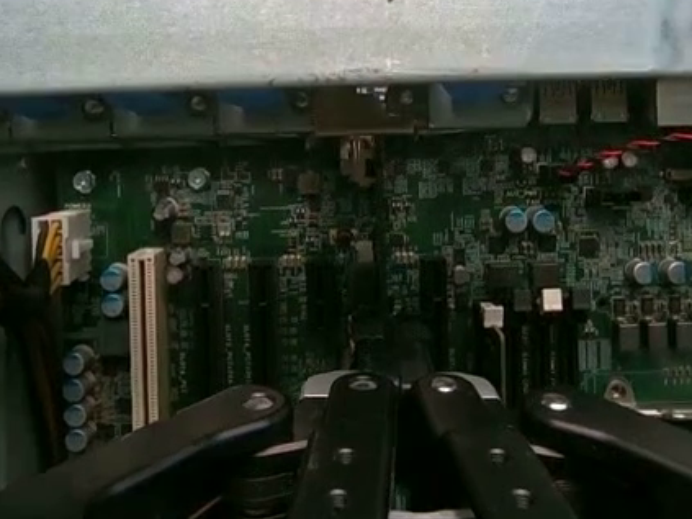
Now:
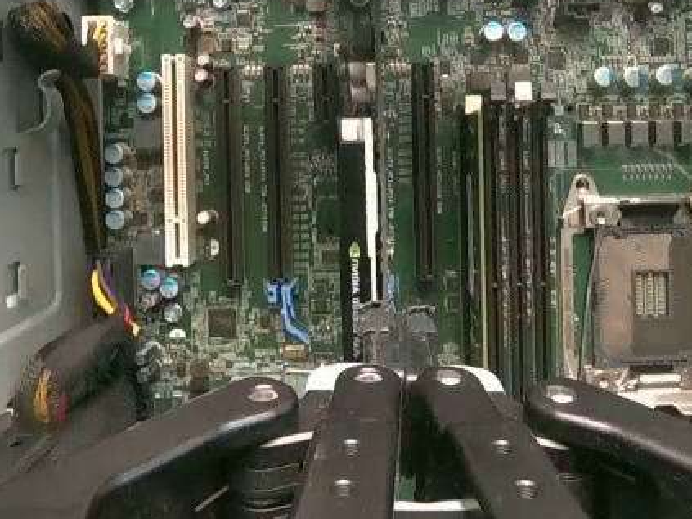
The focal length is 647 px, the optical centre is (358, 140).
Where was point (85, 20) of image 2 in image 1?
[36, 221]
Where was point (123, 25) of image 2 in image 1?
[84, 211]
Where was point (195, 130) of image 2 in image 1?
[169, 332]
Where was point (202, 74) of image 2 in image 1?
[175, 274]
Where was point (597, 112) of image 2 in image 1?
[635, 307]
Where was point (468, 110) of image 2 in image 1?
[488, 322]
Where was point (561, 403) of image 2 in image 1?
on the gripper
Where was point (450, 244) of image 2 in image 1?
hidden
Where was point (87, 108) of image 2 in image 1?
[41, 324]
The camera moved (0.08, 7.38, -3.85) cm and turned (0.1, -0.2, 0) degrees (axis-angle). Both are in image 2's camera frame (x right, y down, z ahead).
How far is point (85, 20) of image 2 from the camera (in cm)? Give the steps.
Match in image 1: (36, 221)
Lens distortion: small
Corrected for the turn = (36, 221) rotated by (-0.1, 0.2, 0) degrees = (39, 222)
Disparity in y = 222 - 20 = 202 px
Pixels from centre = 222 - 140 = 82 px
Depth = (focal length × move down - pixels from centre × move ahead) / disparity = (647 × 7.38 - 82 × (-3.85)) / 202 = (4774.86 - (-315.7)) / 202 = 5090.56 / 202 = 25.2 cm
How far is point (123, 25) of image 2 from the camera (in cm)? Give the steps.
Match in image 1: (84, 211)
Lens distortion: small
Corrected for the turn = (84, 211) rotated by (-0.1, 0.2, 0) degrees = (87, 212)
Disparity in y = 212 - 25 = 187 px
Pixels from centre = 212 - 140 = 72 px
Depth = (focal length × move down - pixels from centre × move ahead) / disparity = (647 × 7.38 - 72 × (-3.85)) / 187 = (4774.86 - (-277.2)) / 187 = 5052.06 / 187 = 27.0 cm
